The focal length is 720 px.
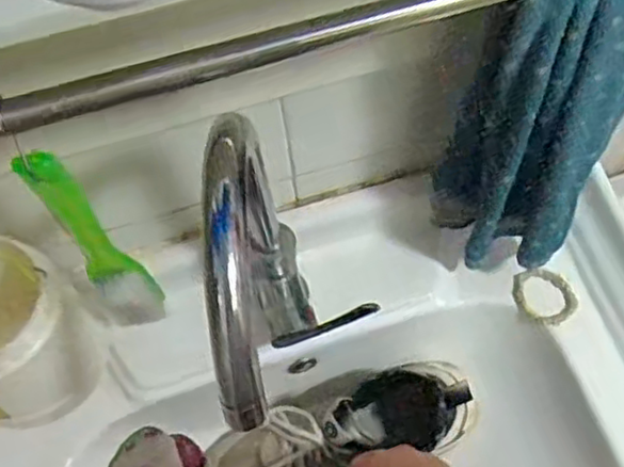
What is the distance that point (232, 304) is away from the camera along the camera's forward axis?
1.143ft

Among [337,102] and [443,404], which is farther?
[443,404]

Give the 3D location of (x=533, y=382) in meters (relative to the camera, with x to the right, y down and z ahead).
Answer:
(0.215, 0.144, 0.690)

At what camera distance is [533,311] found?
2.270 ft

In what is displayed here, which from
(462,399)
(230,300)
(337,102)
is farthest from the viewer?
(462,399)

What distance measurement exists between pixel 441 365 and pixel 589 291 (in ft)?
0.553

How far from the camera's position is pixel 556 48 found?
0.431m

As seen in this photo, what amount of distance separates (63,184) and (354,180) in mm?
293

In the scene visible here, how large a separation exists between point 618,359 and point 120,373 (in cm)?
46.3

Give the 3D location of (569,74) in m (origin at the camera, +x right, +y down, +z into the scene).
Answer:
(0.166, -0.103, 0.456)

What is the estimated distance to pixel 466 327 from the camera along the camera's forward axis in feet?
2.412

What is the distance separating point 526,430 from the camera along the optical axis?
0.692 m

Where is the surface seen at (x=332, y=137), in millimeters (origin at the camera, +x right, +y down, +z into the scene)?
(18, -83, 616)

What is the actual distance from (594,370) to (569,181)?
0.677 ft

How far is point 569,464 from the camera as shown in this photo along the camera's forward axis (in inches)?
26.00

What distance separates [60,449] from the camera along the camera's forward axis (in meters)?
0.666

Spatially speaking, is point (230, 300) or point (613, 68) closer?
point (230, 300)

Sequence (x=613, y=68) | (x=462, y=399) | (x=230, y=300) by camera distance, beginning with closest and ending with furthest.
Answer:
(x=230, y=300)
(x=613, y=68)
(x=462, y=399)

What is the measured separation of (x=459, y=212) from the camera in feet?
2.120

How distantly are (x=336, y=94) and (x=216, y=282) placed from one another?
0.265 metres

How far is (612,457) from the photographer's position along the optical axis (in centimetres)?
63.2

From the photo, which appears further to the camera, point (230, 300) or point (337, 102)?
point (337, 102)

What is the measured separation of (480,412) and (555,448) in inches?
3.24
